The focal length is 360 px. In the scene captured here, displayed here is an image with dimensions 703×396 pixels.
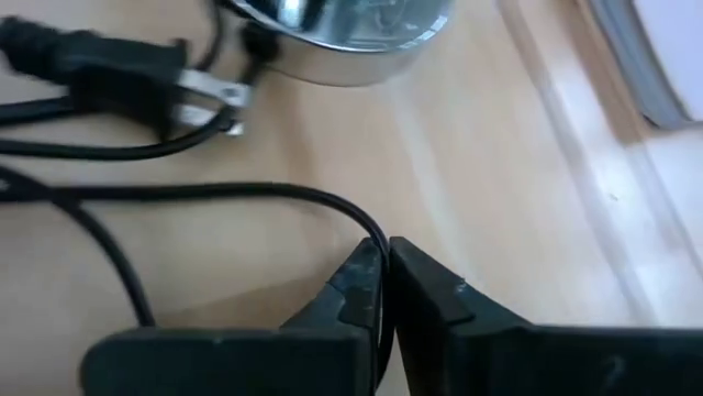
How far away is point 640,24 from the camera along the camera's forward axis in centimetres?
17.0

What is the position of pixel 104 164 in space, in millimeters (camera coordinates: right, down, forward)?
(-65, -9, 93)

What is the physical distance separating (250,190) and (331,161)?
27 mm

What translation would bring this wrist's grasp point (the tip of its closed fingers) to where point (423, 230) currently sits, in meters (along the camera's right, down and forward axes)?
(0.013, -0.008, 0.007)

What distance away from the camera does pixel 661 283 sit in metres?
0.14

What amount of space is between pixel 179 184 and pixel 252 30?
50 millimetres

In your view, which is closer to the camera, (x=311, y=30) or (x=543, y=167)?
(x=311, y=30)

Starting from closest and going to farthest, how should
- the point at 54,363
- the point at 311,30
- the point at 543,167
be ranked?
the point at 54,363
the point at 311,30
the point at 543,167

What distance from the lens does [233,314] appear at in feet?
0.31

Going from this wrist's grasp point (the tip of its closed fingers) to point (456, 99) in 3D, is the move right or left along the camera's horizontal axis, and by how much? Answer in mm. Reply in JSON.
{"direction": "right", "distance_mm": 31}

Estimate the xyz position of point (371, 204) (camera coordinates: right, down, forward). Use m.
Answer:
(0.007, 0.002, 0.114)

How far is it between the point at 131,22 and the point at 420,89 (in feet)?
0.32

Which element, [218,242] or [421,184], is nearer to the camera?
[218,242]

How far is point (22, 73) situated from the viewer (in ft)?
0.29

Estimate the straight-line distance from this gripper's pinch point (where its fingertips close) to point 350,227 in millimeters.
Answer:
14

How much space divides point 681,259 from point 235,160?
7.36 inches

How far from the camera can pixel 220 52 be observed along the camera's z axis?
111mm

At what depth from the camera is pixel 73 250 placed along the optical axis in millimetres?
87

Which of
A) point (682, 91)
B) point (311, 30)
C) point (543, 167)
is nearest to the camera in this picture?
point (311, 30)

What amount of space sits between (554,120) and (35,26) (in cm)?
17.7

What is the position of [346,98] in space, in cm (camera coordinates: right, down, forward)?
(-0.1, -3.4, 12.3)

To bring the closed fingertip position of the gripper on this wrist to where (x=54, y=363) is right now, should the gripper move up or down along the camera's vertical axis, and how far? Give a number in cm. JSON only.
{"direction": "down", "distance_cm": 1.9}

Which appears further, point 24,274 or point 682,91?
point 682,91

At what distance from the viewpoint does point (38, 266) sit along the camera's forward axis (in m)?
0.08

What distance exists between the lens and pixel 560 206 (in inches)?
5.45

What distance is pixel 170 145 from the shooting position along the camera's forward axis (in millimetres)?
94

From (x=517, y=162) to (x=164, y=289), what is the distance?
128mm
